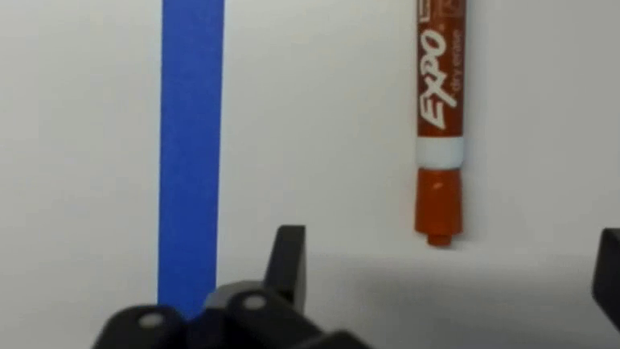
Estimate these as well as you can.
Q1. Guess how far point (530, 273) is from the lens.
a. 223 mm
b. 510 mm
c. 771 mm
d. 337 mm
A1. a. 223 mm

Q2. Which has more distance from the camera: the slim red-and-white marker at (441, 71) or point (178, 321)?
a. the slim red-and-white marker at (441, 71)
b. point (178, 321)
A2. a. the slim red-and-white marker at (441, 71)

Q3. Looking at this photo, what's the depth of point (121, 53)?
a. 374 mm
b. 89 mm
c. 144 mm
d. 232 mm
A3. d. 232 mm

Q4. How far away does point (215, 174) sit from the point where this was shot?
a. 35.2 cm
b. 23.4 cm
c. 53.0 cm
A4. b. 23.4 cm

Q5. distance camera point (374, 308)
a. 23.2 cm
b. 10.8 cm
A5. a. 23.2 cm

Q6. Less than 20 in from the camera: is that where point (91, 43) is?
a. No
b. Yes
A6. b. Yes

